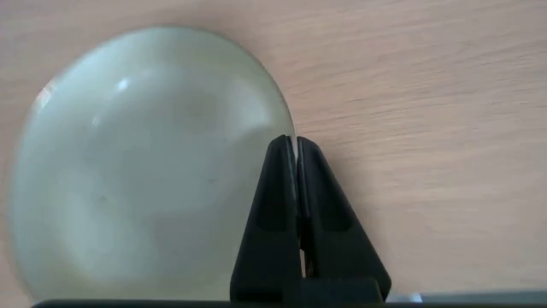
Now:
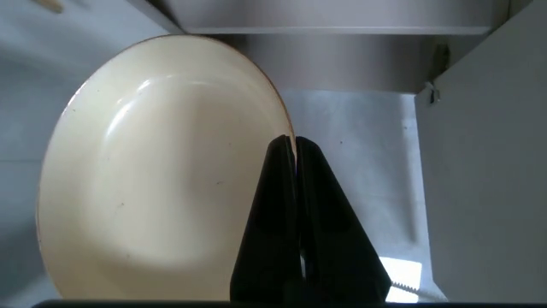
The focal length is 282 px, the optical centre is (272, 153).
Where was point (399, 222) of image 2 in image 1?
out of view
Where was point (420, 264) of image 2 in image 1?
out of view
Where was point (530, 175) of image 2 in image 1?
out of view
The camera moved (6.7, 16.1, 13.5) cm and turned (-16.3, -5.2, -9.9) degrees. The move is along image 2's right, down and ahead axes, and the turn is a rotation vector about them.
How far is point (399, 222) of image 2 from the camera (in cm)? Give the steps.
Same point in image 1: out of view, so can't triangulate
Estimated depth: about 67.3 cm
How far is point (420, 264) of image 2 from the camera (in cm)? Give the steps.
Same point in image 1: out of view, so can't triangulate
Estimated depth: about 66.7 cm
